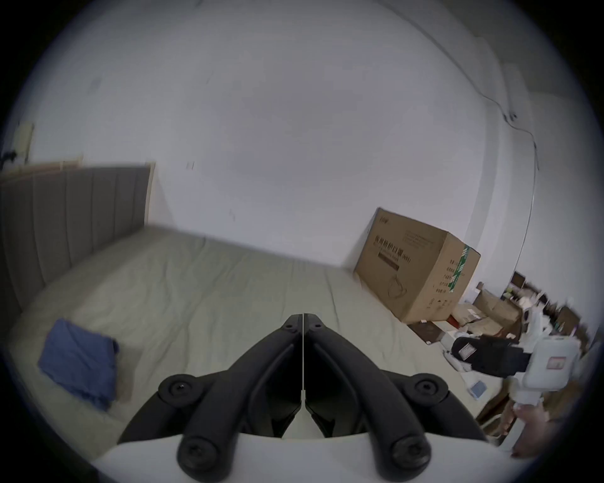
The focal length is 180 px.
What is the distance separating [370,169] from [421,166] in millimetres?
502

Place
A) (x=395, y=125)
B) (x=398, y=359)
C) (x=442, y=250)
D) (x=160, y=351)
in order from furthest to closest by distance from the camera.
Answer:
(x=395, y=125)
(x=442, y=250)
(x=398, y=359)
(x=160, y=351)

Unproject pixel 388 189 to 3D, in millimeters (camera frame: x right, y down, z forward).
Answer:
(623, -381, 1156)

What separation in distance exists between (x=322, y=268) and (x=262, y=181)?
0.65 metres

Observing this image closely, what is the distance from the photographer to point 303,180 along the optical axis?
1.03m

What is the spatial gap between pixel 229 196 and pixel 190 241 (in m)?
0.34

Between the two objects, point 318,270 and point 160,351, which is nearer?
point 160,351

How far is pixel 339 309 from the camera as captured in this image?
2.382ft

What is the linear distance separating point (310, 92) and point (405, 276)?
1.20 metres

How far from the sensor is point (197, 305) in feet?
1.57

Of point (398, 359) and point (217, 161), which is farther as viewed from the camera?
point (217, 161)

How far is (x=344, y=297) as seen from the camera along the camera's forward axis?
0.84 metres

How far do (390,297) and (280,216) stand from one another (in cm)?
80.0

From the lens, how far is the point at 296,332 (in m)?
0.09

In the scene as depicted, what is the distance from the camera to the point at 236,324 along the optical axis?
0.47 metres

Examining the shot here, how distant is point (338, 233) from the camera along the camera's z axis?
3.901ft

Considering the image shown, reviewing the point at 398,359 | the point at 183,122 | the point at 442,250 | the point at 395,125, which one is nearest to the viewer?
the point at 398,359

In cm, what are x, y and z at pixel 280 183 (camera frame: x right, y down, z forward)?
(-12.9, -34.5, 101.1)

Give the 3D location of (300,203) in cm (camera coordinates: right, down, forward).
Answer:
(-1.1, -23.5, 107.4)

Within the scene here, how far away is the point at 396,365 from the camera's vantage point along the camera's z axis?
460mm

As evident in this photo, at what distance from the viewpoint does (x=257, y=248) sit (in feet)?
3.61

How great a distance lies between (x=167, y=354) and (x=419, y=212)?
1.68 metres

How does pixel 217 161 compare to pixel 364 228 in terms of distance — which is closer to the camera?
pixel 217 161
